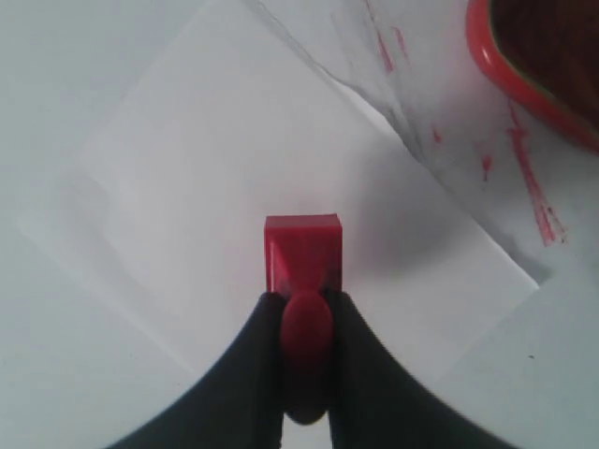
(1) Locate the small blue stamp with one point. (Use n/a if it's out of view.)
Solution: n/a
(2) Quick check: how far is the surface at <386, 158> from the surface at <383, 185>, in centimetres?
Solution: 0.9 cm
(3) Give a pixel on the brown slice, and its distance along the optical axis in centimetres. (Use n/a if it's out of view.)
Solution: n/a
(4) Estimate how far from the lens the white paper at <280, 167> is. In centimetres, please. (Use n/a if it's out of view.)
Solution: 15.2 cm
